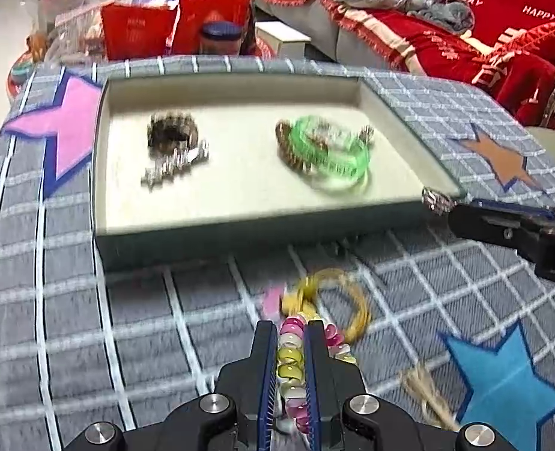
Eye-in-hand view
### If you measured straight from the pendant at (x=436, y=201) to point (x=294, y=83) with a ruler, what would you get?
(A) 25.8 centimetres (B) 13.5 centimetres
(A) 25.8 centimetres

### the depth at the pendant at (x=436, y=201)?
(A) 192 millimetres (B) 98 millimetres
(A) 192 millimetres

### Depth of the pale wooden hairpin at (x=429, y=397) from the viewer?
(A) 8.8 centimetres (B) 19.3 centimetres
(B) 19.3 centimetres

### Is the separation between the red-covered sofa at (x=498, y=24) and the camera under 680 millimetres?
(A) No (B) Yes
(A) No

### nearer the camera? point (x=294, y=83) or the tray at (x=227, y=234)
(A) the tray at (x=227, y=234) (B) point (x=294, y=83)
(A) the tray at (x=227, y=234)

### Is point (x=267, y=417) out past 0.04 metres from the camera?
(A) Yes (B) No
(A) Yes

